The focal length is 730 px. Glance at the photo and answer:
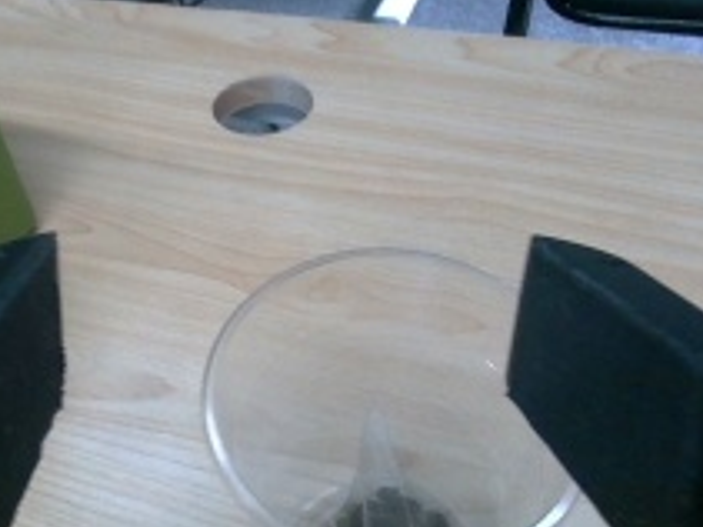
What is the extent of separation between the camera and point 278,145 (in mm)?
335

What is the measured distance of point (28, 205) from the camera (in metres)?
0.29

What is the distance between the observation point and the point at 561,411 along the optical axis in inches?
3.83

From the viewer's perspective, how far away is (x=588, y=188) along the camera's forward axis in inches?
12.40

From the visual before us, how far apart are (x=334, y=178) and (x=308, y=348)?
0.542 ft

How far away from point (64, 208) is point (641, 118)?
0.26 metres

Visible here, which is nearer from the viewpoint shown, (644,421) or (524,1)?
(644,421)

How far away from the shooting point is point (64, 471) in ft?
0.73

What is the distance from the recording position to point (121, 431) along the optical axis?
233mm

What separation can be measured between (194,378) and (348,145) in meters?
0.14

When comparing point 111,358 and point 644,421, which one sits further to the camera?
point 111,358

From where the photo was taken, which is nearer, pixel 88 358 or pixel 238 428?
pixel 238 428

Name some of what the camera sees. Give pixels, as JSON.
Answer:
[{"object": "tea bag", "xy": [384, 518]}]

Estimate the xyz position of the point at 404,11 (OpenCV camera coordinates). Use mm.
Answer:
(104, -519, 1528)

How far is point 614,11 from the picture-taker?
76.7 cm

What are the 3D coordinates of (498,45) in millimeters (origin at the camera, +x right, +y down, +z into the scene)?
(73, -112, 388)

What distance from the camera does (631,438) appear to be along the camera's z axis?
0.277ft

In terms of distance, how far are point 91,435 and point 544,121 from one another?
23.8 centimetres
